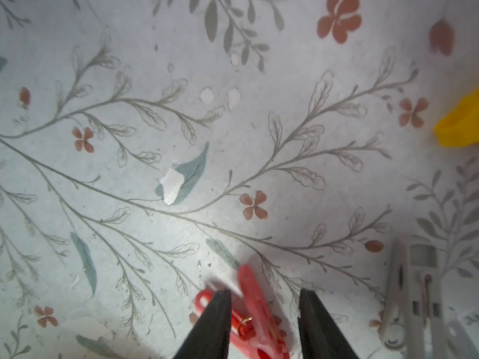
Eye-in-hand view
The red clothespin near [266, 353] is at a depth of 11 centimetres.
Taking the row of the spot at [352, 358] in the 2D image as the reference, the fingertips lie above it.
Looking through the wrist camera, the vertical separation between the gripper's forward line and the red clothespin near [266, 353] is 3 centimetres down.
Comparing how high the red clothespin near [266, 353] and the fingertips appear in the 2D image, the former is lower.
